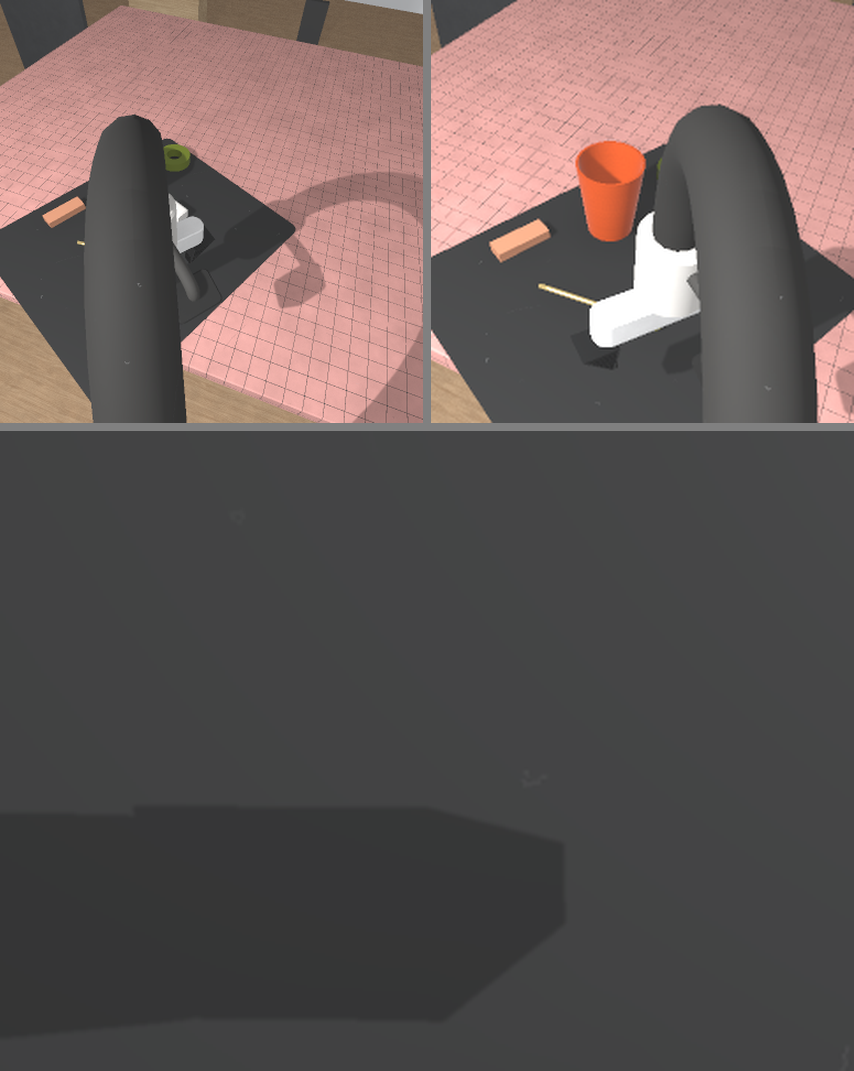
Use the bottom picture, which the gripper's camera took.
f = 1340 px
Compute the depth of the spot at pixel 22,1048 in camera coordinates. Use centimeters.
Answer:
About 20.8 centimeters
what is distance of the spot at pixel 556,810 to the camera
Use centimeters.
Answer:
About 17.9 centimeters
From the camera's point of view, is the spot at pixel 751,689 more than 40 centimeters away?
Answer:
No
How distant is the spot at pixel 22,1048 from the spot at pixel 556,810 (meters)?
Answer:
About 0.088 meters
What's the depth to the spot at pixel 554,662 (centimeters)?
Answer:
About 16.9 centimeters
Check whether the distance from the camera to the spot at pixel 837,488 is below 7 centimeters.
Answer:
No
